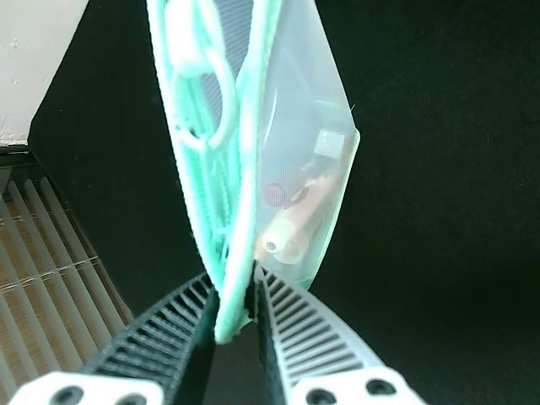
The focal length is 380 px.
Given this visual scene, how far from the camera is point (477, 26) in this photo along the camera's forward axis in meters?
0.25

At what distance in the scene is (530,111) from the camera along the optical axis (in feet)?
0.84

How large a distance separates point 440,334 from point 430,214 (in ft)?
0.35

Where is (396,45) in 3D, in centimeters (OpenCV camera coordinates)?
(9.3, -11.6, 28.2)

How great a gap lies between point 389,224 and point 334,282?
80mm

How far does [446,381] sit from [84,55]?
509 mm

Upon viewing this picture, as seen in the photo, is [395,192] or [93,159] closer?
[395,192]

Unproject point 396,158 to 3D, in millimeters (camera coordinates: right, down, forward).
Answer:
(101, -36, 306)

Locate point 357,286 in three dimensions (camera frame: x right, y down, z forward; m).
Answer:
(0.081, 0.077, 0.352)

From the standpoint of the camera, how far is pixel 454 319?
31.5 centimetres

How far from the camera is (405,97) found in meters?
0.29

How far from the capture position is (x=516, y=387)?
0.995 ft

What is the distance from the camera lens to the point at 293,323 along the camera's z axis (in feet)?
0.32

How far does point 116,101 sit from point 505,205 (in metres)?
0.41

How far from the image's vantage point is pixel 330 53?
0.991ft

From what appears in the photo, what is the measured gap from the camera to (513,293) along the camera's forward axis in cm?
28.7

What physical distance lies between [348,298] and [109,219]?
347 mm

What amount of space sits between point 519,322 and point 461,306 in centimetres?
4.0

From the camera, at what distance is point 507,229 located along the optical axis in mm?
278

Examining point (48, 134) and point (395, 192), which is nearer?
point (395, 192)
